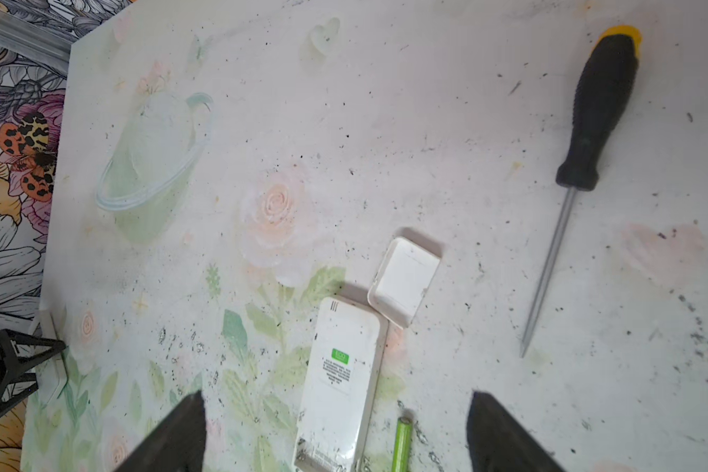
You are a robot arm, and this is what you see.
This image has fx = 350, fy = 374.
The loose white cover at pixel [405, 281]: how long?

2.2 inches.

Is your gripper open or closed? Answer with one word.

Open

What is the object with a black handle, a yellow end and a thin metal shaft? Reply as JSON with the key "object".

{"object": "screwdriver"}

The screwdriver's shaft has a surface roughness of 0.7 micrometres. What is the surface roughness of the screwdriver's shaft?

0.7 micrometres

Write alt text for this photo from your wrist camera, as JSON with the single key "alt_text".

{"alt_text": "A floral-patterned tabletop seen from above, with a screwdriver, a white handheld device, a small loose white cover and a green cylinder on it."}

